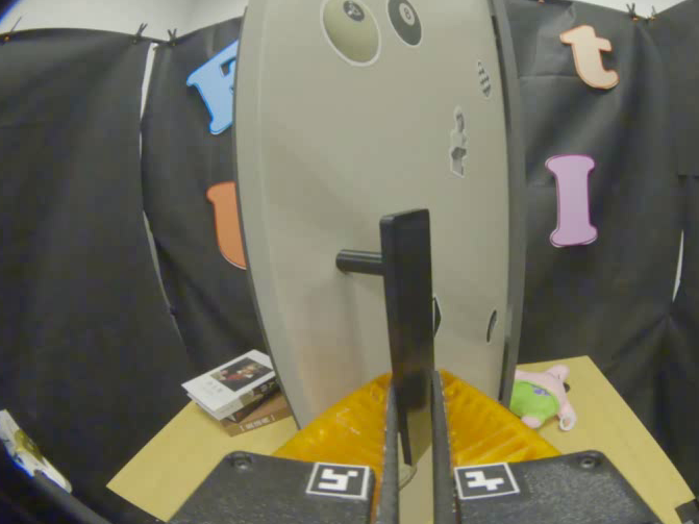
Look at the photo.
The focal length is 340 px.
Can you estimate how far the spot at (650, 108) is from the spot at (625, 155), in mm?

Approximately 240 millimetres.

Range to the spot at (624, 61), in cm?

I'd estimate 64.3 centimetres.

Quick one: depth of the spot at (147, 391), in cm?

The depth is 101.9 centimetres.

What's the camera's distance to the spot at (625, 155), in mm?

Close to 745 millimetres.

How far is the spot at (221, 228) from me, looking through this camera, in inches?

The spot at (221, 228) sits about 42.8 inches away.

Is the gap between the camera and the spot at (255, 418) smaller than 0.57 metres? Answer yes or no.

no

